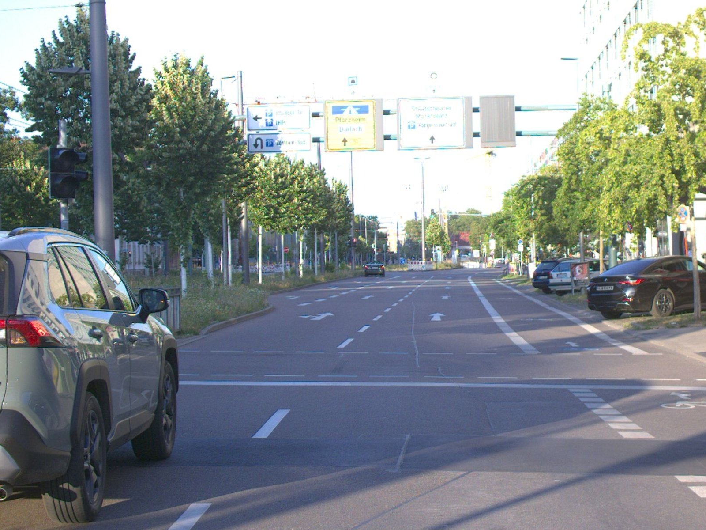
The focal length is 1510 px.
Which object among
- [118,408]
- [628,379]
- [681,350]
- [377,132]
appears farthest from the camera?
[377,132]

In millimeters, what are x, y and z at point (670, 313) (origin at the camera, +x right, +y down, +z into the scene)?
(7533, 1142, 35753)

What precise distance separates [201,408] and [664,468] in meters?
5.80

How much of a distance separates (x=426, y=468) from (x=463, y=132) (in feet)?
149

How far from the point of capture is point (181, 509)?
9.07 meters

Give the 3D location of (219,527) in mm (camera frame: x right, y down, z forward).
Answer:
(-741, 1446, 8425)

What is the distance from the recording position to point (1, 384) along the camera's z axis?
24.0 ft

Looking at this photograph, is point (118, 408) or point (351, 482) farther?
point (351, 482)

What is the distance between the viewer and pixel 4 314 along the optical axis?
293 inches

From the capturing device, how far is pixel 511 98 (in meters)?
55.5

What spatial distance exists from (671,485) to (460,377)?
9.72m

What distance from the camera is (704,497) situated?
9.38 metres

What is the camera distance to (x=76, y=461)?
7878 mm

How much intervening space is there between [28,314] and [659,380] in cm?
1326

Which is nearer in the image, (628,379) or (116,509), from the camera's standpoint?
(116,509)

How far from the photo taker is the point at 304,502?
920 centimetres

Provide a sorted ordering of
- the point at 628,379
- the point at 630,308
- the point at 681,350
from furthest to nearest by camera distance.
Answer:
the point at 630,308
the point at 681,350
the point at 628,379

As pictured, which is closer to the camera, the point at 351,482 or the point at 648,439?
the point at 351,482

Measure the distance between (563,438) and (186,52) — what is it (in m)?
32.5

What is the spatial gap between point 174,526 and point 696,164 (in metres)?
24.3

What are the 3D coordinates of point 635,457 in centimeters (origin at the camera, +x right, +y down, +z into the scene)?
(214, 145, 1143)

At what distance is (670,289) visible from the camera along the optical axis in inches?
1407

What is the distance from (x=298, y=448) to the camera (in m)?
11.9
